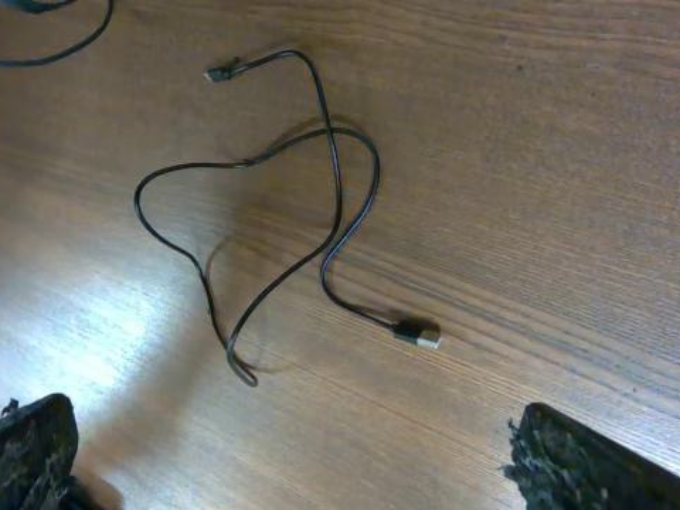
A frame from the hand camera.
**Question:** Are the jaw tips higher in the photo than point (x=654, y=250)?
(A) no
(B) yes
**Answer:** A

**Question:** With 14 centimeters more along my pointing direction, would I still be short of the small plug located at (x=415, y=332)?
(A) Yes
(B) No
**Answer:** A

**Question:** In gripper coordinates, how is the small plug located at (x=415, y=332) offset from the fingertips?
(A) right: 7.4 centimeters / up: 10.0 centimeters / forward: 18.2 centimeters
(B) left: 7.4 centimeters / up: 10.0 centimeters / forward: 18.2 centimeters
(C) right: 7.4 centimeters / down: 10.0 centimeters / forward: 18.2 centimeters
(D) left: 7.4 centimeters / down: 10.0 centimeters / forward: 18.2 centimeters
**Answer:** C

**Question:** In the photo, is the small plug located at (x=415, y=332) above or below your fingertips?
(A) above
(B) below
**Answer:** A

